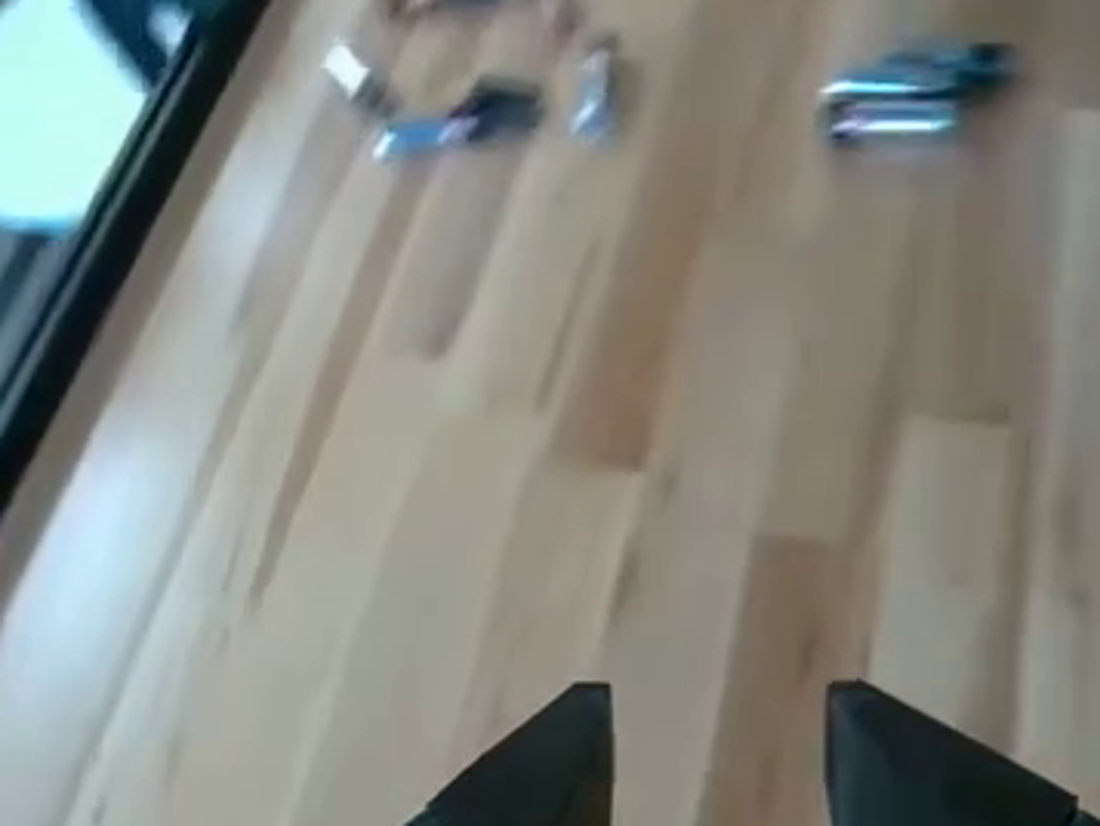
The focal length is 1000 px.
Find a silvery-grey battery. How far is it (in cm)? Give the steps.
Position in the image: (864, 118)
Endpoints: (827, 124), (959, 118)
Size in pixels = √((959 - 827)² + (124 - 118)²) = 132 px
Physical size ≈ 5.0 cm
Depth = focal length × physical size / size in pixels = 1000 × 5.0 / 132 = 37.9 cm
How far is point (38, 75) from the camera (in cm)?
92.1
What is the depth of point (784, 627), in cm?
32.1
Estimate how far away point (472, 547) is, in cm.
36.1
